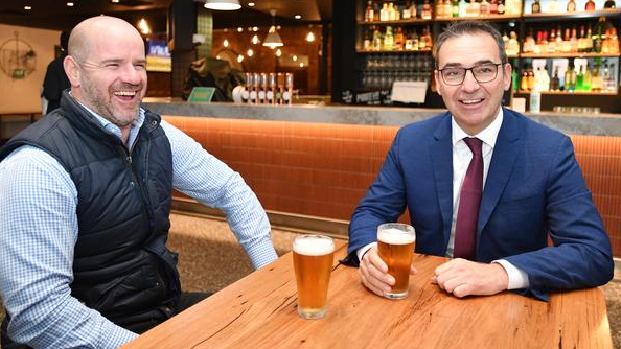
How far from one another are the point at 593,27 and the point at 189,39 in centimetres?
565

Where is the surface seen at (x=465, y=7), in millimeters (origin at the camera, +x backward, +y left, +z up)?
(-6530, -1766, 1896)

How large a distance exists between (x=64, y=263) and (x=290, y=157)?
11.8 ft

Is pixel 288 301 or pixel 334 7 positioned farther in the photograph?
pixel 334 7

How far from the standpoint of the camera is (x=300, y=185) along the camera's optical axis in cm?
496

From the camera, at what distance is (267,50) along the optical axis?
1446 cm

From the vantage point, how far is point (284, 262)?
1.49 meters

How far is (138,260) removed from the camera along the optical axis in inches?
62.7

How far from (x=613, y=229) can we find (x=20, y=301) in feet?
12.2

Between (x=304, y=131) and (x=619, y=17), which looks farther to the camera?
(x=619, y=17)

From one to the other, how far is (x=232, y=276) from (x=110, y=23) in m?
2.47

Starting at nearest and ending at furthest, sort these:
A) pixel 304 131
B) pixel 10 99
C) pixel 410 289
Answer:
1. pixel 410 289
2. pixel 304 131
3. pixel 10 99

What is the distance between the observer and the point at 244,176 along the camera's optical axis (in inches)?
205

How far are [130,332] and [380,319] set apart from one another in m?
0.63

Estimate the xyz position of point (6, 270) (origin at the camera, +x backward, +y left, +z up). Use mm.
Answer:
(-1302, 697, -220)

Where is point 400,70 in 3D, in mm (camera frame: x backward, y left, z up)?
(-7269, -1147, 1320)

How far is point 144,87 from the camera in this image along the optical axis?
67.6 inches

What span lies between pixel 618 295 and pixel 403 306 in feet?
9.71

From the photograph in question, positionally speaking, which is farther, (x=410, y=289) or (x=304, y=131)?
(x=304, y=131)

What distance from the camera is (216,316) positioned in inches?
44.1

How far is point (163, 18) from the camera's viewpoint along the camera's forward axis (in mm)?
13170

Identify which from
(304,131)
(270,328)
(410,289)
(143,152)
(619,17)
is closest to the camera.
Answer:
(270,328)

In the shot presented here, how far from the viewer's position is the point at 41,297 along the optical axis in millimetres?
1285
